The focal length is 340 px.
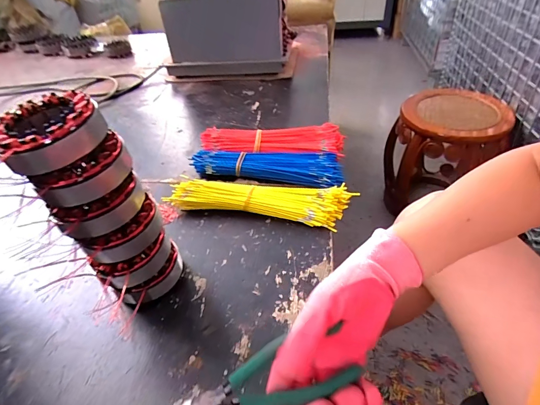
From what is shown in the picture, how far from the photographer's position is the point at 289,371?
23.8 cm

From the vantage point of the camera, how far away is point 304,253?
44.2cm

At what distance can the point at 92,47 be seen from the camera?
115.1 centimetres

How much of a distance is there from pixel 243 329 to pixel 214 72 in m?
0.72

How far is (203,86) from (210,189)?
47.7 centimetres

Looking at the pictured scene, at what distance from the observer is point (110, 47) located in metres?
1.10

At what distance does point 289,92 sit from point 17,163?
67.3 cm

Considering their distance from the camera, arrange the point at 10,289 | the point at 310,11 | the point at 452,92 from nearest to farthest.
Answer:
the point at 10,289
the point at 452,92
the point at 310,11

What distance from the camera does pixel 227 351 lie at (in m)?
0.35

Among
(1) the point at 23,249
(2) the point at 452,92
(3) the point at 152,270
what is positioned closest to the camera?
(3) the point at 152,270

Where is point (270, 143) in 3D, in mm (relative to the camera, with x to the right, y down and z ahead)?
(0, -104, 597)

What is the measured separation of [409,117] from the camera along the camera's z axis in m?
1.00

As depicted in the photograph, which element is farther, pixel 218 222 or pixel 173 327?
pixel 218 222

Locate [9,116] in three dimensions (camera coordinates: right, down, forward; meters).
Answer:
(-0.229, -0.076, 0.296)

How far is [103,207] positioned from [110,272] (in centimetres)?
8.4

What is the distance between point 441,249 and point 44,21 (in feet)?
6.87

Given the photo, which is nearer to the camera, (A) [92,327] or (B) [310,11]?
(A) [92,327]

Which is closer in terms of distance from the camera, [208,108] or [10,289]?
[10,289]

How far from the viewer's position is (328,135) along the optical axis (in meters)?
0.60

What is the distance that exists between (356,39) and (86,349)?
2753 millimetres

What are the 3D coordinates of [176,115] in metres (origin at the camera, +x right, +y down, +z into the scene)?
(-0.217, -0.201, 0.781)

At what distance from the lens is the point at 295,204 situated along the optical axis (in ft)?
1.57

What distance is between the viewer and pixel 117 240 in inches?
13.25
